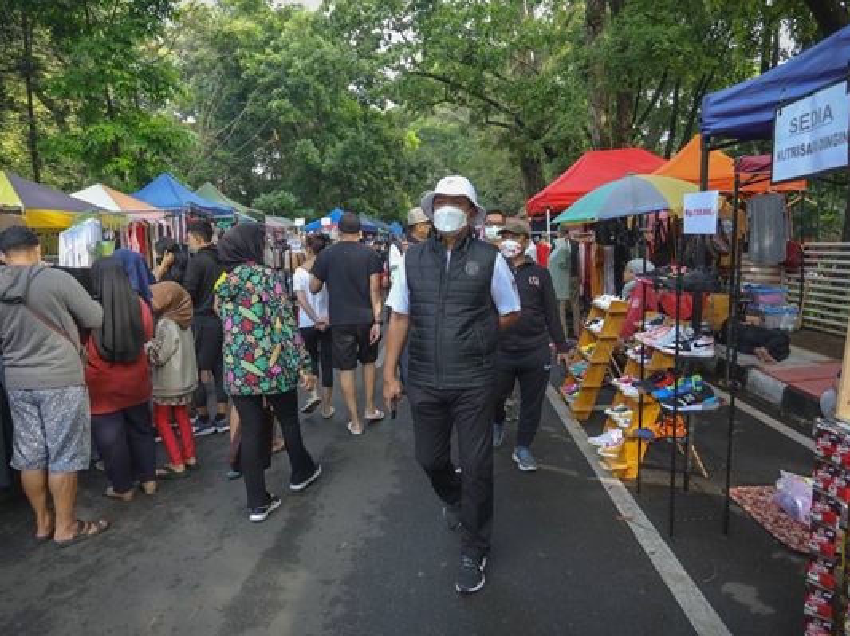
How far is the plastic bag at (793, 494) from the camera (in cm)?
358.8
